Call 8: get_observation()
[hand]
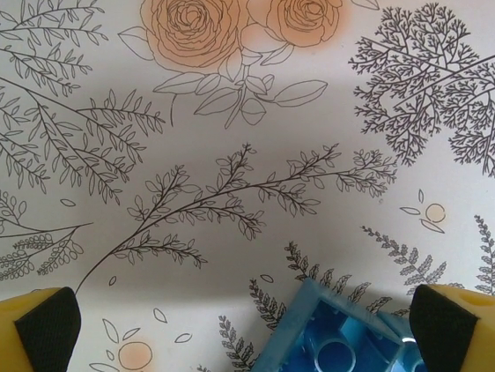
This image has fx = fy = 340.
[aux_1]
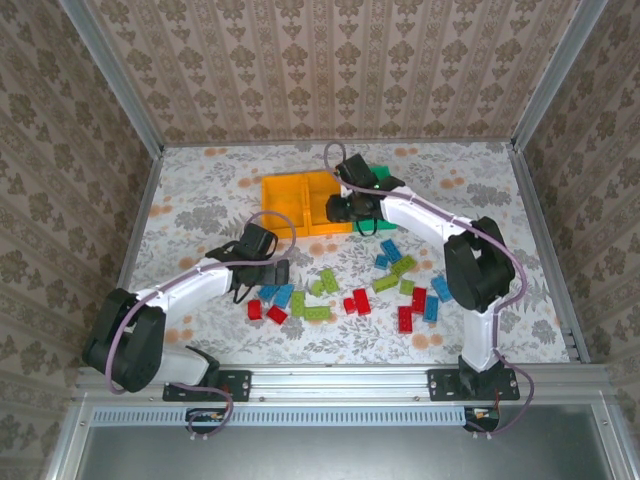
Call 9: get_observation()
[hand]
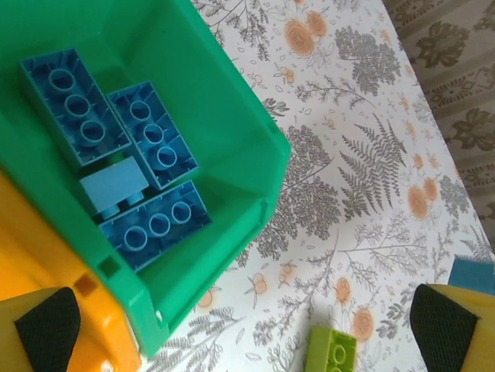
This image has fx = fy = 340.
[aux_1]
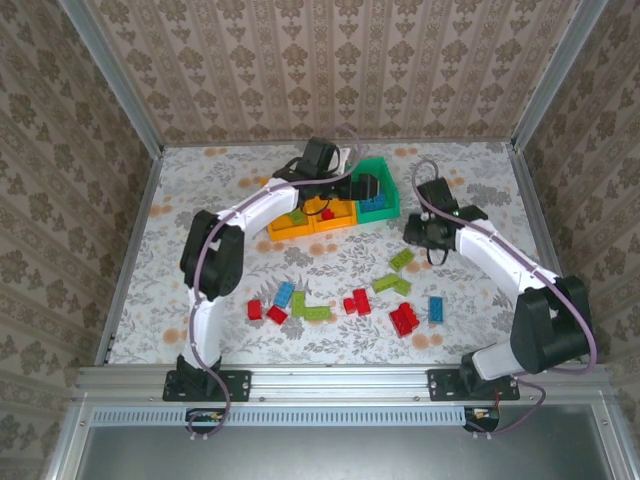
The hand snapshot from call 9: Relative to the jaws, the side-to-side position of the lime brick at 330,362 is 2.7 inches to the right.
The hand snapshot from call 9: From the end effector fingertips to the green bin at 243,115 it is 4.7 inches.
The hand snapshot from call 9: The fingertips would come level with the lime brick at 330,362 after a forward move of 4.0 inches.
